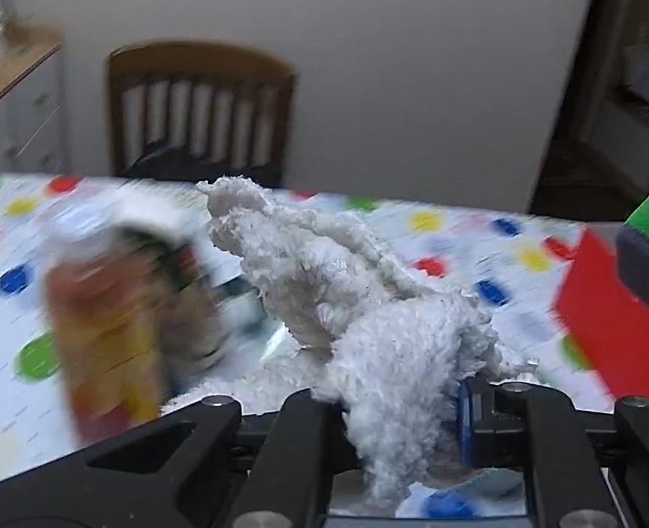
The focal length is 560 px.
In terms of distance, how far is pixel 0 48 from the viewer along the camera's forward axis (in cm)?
77.9

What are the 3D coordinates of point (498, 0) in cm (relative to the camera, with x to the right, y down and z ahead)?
(38.7, -61.2, 114.6)

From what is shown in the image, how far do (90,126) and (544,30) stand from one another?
1114 mm

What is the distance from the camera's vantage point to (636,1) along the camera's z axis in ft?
7.930

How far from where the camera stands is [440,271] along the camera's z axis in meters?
0.573

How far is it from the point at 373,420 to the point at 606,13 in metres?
3.214

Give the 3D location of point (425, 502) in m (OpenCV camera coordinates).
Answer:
(0.061, 0.158, 0.341)

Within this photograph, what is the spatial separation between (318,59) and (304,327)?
114.4 centimetres

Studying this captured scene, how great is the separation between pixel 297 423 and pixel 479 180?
1.417 meters

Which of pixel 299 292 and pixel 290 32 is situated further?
pixel 290 32

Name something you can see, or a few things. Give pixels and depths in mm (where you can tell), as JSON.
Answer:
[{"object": "towel", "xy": [358, 298]}, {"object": "bottle", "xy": [104, 328], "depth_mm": 282}]

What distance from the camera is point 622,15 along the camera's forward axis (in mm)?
2471

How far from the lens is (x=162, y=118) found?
1220 millimetres

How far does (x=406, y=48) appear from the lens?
1.199 m

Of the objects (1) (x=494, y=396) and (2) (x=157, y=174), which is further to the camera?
(2) (x=157, y=174)

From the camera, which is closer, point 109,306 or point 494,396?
point 494,396

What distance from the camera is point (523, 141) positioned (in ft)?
4.495

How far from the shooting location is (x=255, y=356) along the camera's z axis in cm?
44.9
